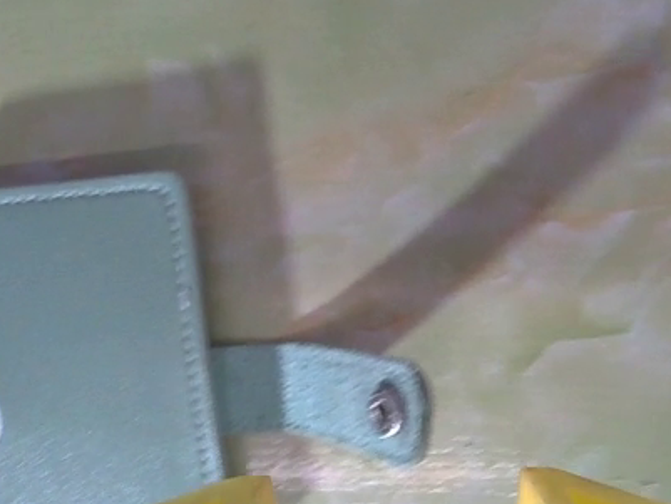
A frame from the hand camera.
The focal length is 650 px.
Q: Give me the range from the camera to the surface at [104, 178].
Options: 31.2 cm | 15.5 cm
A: 15.5 cm
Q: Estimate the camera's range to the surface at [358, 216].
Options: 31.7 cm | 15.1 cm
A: 15.1 cm
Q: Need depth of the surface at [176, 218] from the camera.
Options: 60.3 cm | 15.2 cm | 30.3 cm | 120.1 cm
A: 15.2 cm
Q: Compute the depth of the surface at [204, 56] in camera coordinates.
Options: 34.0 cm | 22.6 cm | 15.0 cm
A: 15.0 cm
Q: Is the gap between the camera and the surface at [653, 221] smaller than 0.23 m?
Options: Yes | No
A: Yes
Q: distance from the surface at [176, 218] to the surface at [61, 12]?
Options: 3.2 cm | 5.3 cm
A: 5.3 cm
